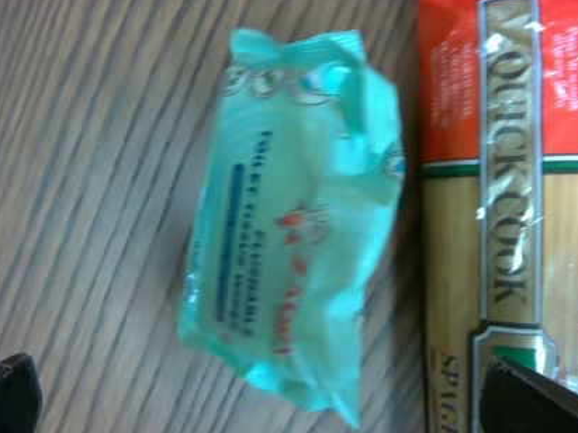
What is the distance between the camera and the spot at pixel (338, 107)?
0.128 metres
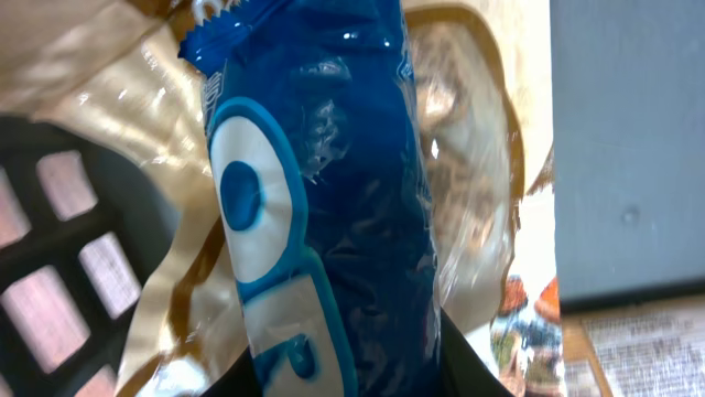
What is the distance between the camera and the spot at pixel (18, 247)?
0.093 metres
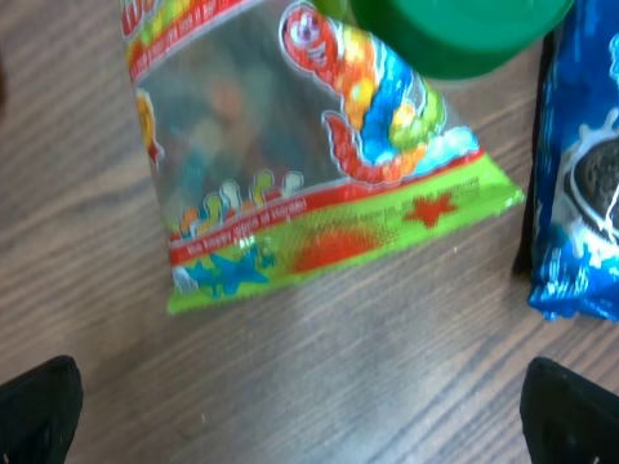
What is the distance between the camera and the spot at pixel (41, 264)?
0.179 metres
